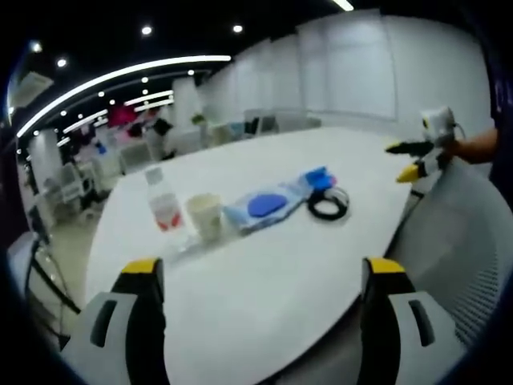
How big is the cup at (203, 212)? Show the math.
Actual size ≈ 10.0 cm
Edge pixels: (203, 194), (203, 241)
Apparent size = 241 - 194 = 47 px
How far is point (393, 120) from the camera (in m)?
1.58
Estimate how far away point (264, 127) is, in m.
2.54
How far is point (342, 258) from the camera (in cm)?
26.2
